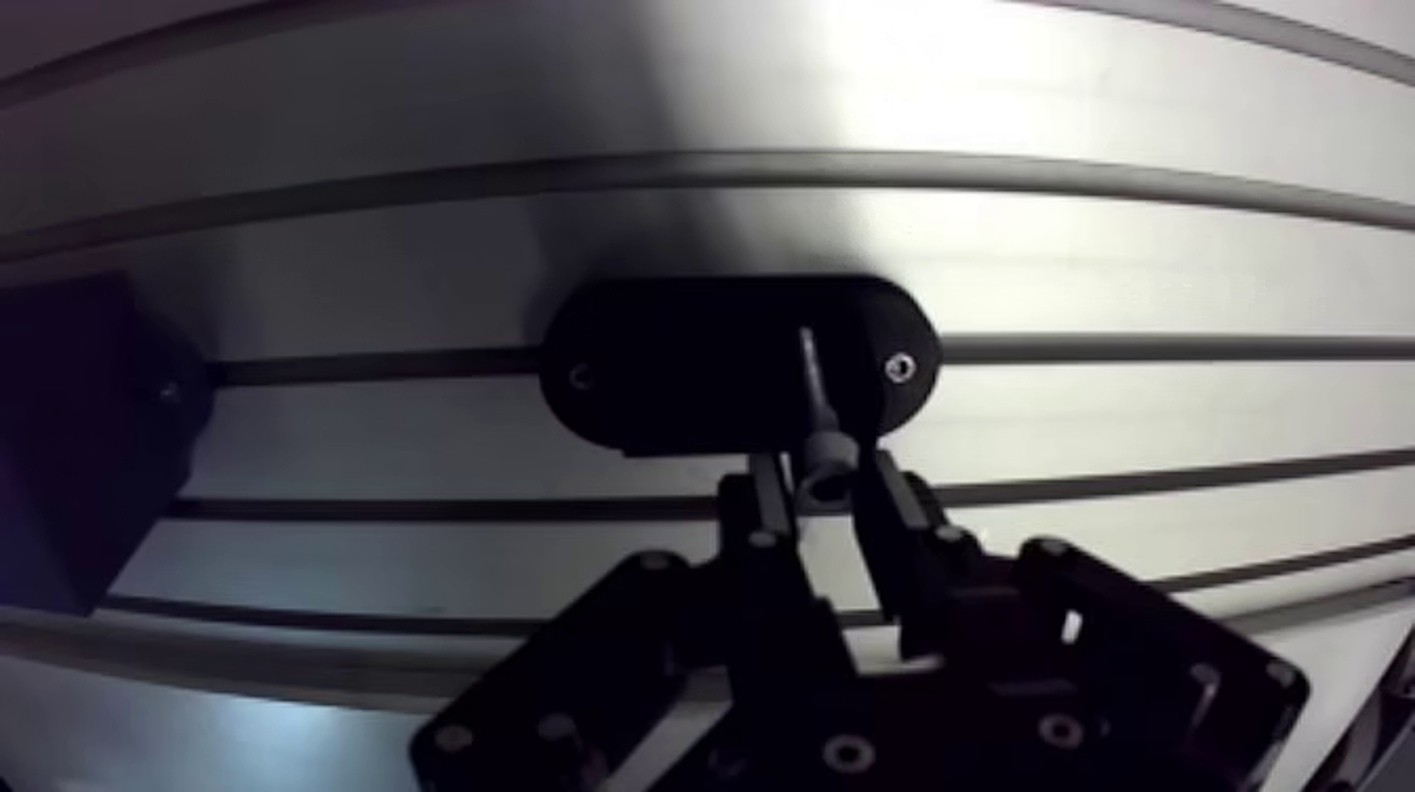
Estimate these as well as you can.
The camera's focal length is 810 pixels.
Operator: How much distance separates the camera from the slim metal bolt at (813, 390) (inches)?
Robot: 7.3 in
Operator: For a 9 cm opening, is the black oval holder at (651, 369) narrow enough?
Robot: Yes
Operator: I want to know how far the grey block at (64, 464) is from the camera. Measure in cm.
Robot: 16.9 cm
